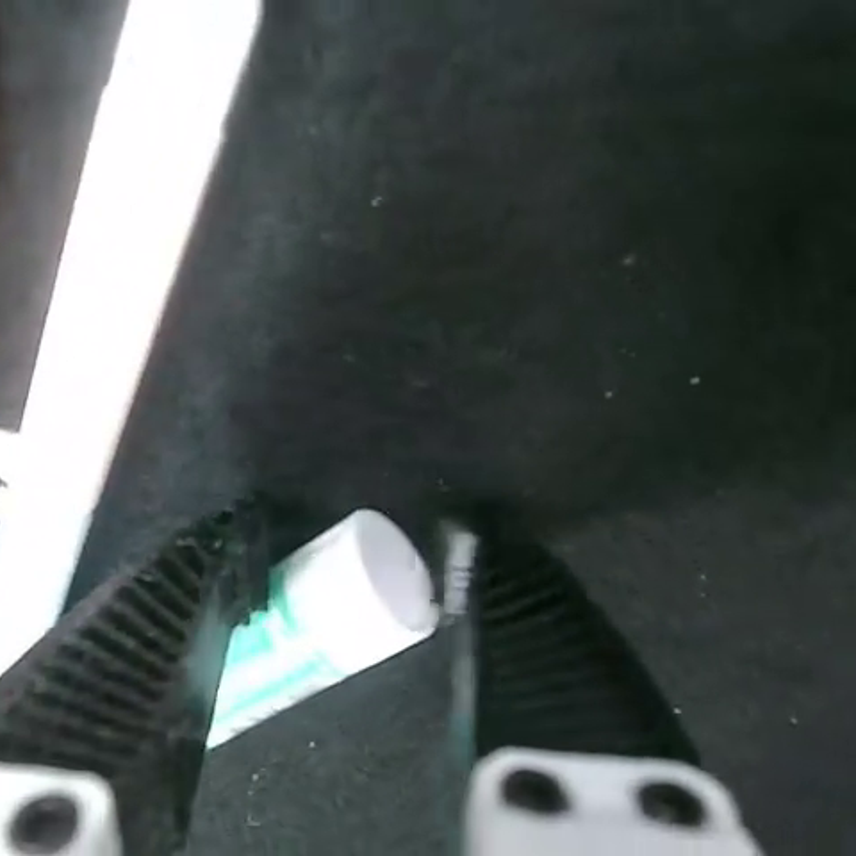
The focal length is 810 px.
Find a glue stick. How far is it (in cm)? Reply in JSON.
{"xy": [352, 596], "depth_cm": 11.1}
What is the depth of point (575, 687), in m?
0.090
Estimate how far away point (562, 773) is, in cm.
7.7
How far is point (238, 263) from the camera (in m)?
0.099
